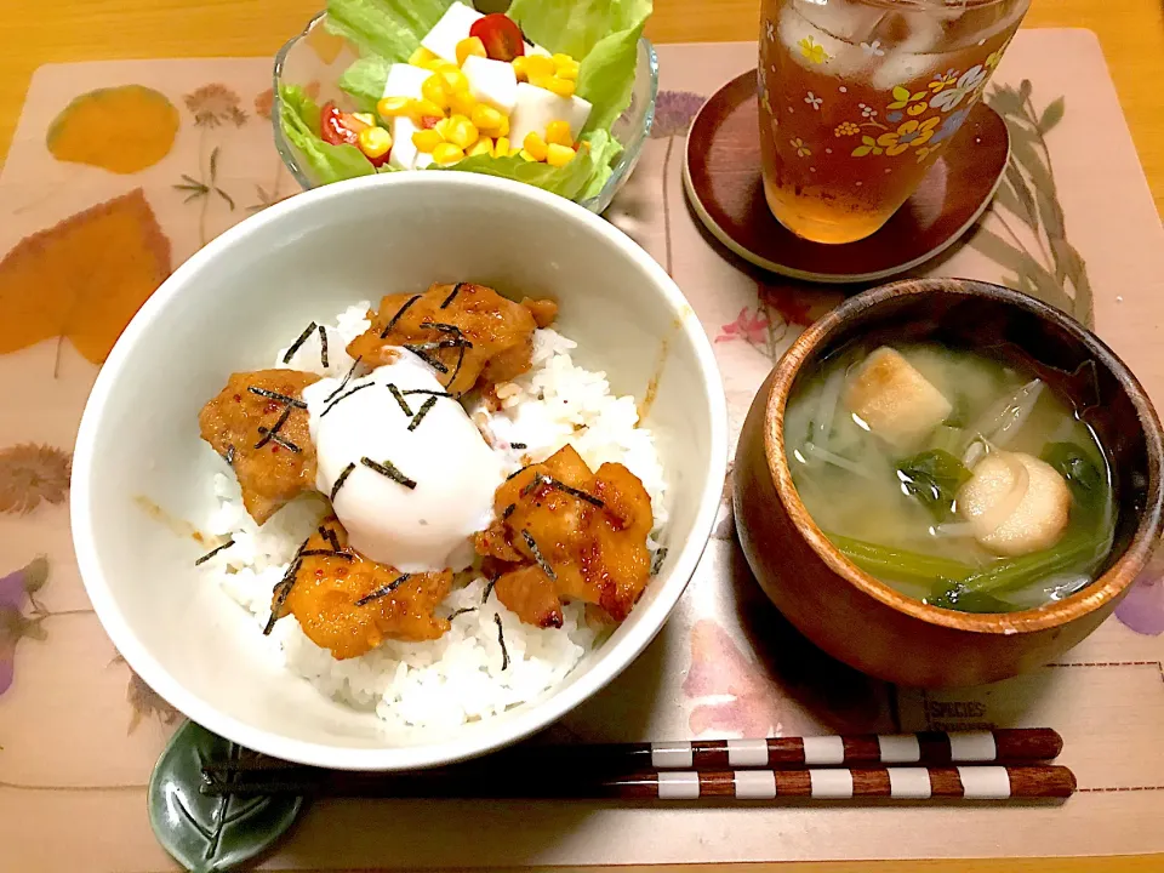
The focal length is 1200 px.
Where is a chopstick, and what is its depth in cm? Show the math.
Pixel: (663, 783)
Edge pixels: (203, 789), (1070, 783)
Apparent size = √((1070 − 203)² + (789 − 783)²) = 867 px
Physical size ≈ 21.8 cm
Distance from the camera = focal length × physical size / apparent size = 1200 × 21.8 / 867 = 30.2 cm
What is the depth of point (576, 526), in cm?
28.6
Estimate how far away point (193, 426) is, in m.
0.322
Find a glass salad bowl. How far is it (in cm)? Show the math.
Pixel: (336, 56)
Edge pixels: (274, 78), (649, 129)
Apparent size = √((649 − 274)² + (129 − 78)²) = 378 px
Physical size ≈ 12.8 cm
Distance from the camera = focal length × physical size / apparent size = 1200 × 12.8 / 378 = 40.6 cm
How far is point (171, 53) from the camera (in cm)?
44.5
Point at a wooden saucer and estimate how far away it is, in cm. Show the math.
Pixel: (848, 262)
Edge pixels: (683, 182), (986, 206)
Apparent size = √((986 − 683)² + (206 − 182)²) = 304 px
Physical size ≈ 9.9 cm
Distance from the camera = focal length × physical size / apparent size = 1200 × 9.9 / 304 = 39.1 cm
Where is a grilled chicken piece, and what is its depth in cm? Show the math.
Pixel: (457, 334)
Edge pixels: (348, 343), (552, 319)
Apparent size = √((552 − 348)² + (343 − 319)²) = 205 px
Physical size ≈ 5.5 cm
Distance from the camera = focal length × physical size / apparent size = 1200 × 5.5 / 205 = 32.2 cm
